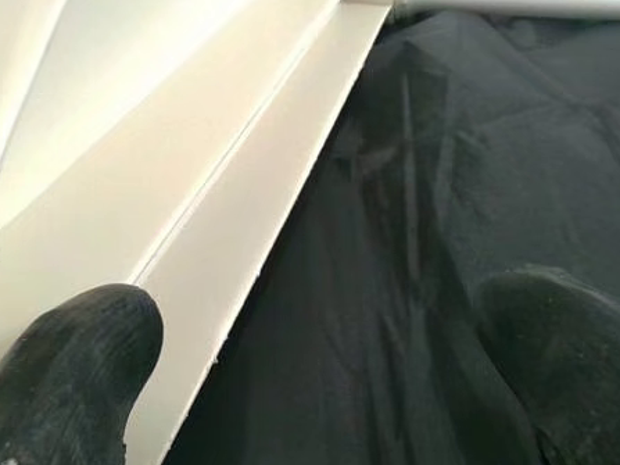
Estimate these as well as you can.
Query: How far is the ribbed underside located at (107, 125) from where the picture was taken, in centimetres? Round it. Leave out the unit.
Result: 15
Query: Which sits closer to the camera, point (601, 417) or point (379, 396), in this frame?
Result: point (601, 417)
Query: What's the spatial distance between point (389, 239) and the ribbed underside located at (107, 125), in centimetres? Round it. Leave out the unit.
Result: 12
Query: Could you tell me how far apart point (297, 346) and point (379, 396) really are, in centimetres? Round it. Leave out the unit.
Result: 3
